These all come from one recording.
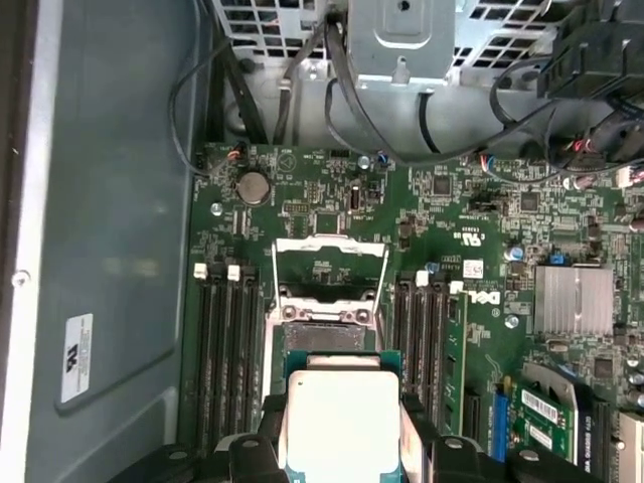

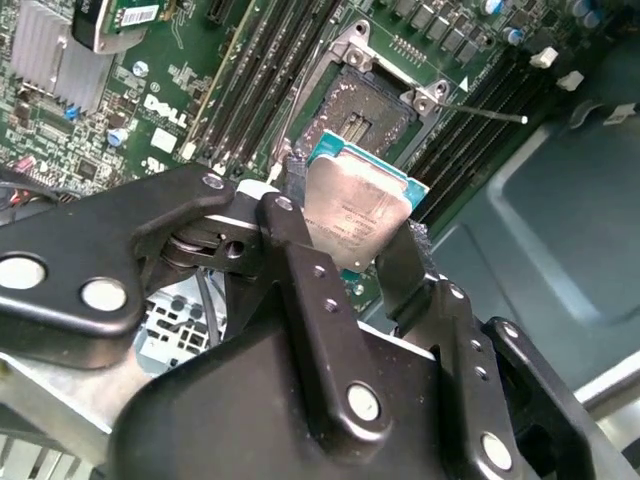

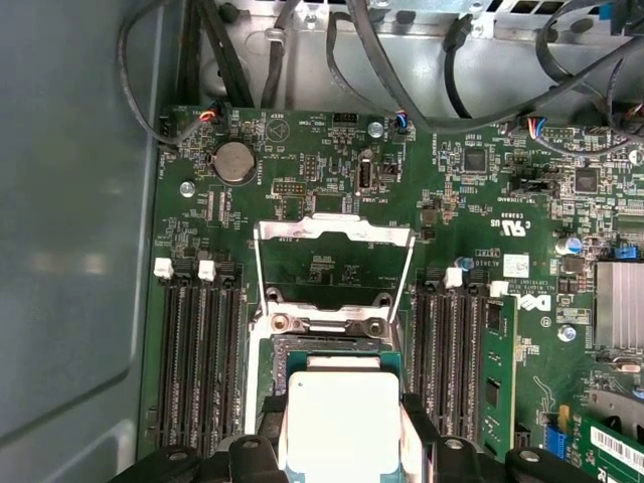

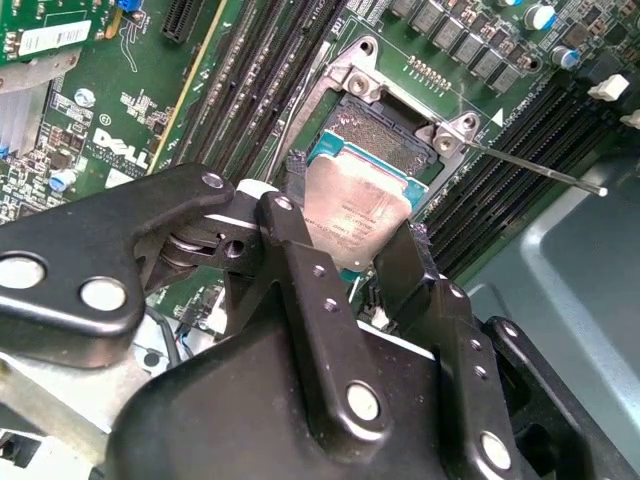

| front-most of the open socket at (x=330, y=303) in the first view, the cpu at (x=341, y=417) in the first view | cpu |
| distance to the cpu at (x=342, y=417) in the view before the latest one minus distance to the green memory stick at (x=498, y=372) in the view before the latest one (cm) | -3 |
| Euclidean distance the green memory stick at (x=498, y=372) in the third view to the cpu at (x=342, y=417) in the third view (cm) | 8 |
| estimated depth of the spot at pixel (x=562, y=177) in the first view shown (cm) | 26 |
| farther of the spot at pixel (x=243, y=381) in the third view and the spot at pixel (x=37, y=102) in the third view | spot at pixel (x=243, y=381) in the third view |
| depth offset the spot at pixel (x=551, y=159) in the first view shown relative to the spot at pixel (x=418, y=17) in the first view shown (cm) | 8 |
